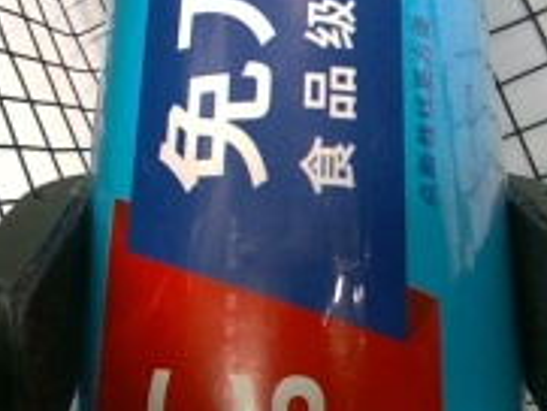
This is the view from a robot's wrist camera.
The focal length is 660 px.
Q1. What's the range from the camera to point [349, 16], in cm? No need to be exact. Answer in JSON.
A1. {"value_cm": 7}

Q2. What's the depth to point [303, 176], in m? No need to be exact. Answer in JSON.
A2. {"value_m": 0.07}

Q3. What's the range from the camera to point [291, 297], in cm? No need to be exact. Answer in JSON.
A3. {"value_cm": 7}

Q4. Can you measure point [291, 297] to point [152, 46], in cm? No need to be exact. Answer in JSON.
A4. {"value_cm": 3}

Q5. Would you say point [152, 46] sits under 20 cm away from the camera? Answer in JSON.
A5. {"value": true}

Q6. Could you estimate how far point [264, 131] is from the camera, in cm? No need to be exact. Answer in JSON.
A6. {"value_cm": 7}

